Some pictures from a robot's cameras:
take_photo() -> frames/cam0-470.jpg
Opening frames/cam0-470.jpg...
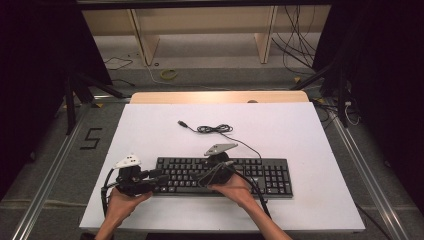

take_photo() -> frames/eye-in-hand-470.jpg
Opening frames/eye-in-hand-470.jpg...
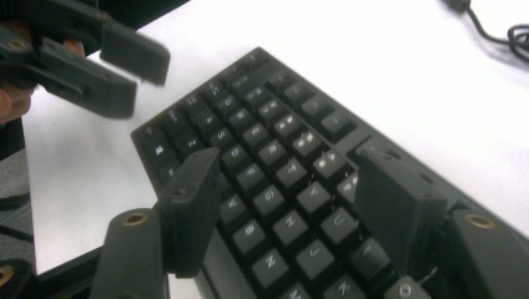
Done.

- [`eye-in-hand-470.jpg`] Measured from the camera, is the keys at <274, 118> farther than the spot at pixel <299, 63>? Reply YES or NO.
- NO
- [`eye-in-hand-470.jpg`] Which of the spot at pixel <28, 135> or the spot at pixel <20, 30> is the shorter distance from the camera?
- The spot at pixel <20, 30>
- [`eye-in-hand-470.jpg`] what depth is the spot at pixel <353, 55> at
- 22 cm
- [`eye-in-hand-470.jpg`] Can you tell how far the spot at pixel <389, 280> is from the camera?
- 11 cm
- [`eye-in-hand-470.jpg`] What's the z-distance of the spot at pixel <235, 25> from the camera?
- 29 cm
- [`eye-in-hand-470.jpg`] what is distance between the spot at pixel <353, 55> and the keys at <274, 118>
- 10 cm
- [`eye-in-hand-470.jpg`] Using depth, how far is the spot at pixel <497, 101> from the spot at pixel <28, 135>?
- 39 cm
